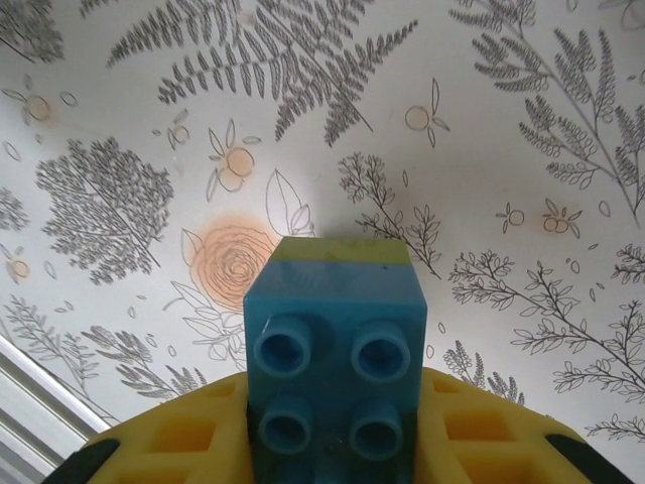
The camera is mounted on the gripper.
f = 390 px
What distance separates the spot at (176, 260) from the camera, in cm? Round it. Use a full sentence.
Relative to the camera, the spot at (176, 260) sits at a depth of 16 centimeters.
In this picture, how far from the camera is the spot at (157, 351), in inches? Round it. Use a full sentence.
The spot at (157, 351) appears at a camera distance of 7 inches.
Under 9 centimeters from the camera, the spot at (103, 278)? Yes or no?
No.
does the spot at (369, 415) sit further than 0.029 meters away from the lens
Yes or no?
Yes.
